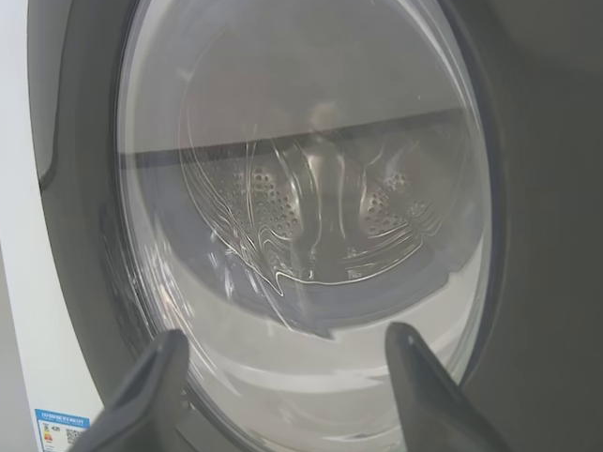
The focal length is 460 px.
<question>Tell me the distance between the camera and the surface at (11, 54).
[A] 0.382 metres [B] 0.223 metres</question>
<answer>[A] 0.382 metres</answer>
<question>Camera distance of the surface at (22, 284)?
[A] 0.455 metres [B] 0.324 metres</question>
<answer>[A] 0.455 metres</answer>
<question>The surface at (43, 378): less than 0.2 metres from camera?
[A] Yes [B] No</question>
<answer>[B] No</answer>
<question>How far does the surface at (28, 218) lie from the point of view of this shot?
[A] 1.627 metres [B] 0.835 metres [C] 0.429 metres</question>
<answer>[C] 0.429 metres</answer>
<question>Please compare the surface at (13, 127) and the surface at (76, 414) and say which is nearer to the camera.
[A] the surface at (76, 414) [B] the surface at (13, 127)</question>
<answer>[B] the surface at (13, 127)</answer>
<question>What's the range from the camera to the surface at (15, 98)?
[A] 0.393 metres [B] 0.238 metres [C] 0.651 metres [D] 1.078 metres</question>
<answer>[A] 0.393 metres</answer>
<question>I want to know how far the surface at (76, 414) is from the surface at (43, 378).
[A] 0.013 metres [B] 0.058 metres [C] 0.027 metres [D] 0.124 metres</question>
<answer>[B] 0.058 metres</answer>
